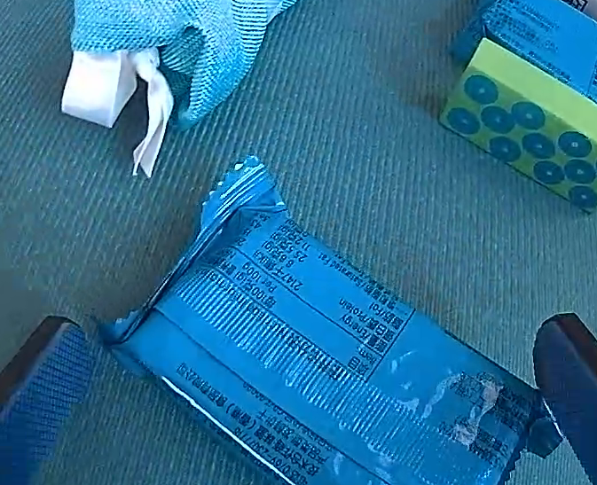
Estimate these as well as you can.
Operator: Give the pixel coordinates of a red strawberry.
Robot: no red strawberry in this image
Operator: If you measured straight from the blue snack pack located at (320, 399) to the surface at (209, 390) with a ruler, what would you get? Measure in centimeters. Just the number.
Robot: 2.2
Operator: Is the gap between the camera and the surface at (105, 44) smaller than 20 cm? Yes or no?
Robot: yes
